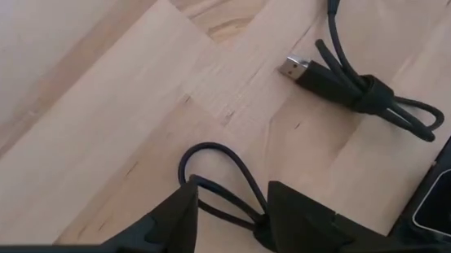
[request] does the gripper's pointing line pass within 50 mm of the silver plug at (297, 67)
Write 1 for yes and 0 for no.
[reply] 0
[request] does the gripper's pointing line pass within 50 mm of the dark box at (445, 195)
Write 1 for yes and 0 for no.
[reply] 0
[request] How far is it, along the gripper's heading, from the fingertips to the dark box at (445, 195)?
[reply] 33 mm.
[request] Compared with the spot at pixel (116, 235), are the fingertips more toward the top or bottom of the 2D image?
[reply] Top.
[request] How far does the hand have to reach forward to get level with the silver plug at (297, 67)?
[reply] 60 mm.
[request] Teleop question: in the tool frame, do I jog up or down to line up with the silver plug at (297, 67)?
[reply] Up.
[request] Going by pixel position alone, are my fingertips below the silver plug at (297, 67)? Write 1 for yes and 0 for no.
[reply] 1.
